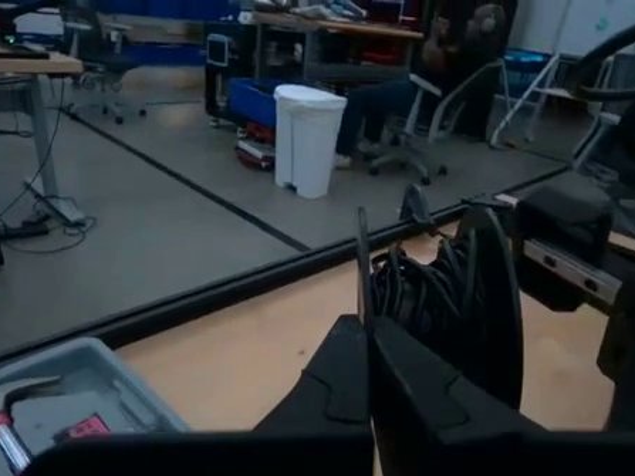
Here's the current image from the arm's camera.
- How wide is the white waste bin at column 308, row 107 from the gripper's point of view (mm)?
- Approx. 386 mm.
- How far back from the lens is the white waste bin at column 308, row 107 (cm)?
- Approx. 269.6 cm.
